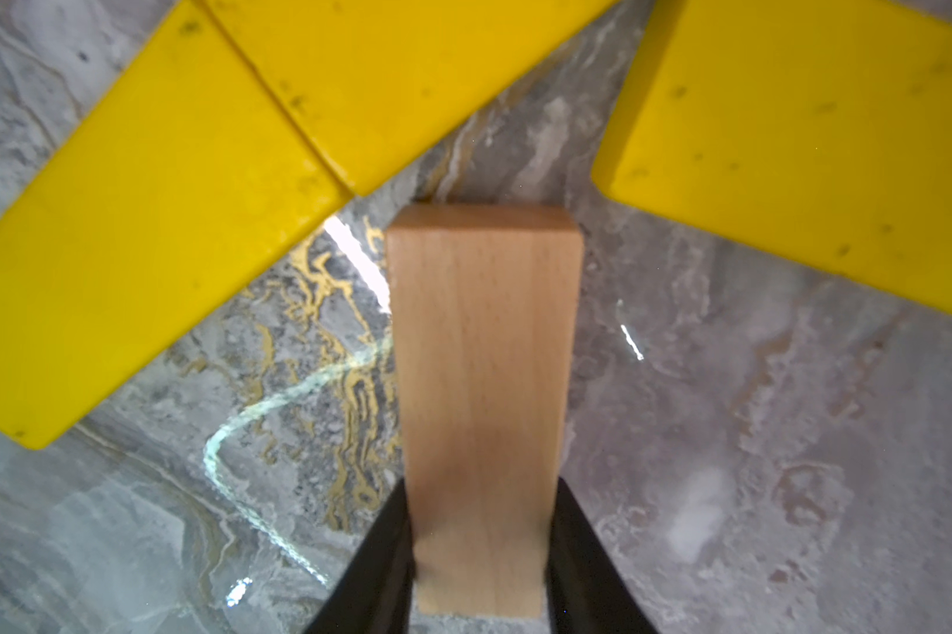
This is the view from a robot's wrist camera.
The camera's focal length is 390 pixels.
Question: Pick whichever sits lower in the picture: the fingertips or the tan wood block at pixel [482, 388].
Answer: the fingertips

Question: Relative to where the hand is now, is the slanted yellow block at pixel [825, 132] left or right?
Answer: right

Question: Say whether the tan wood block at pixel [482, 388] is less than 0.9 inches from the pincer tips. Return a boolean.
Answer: false

